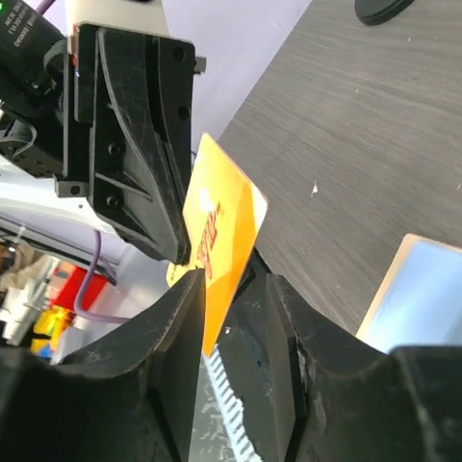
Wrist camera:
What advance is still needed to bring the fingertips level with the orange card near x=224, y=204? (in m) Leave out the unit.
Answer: 0.031
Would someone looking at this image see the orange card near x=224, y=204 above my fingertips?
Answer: yes
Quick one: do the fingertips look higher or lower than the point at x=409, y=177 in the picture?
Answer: lower
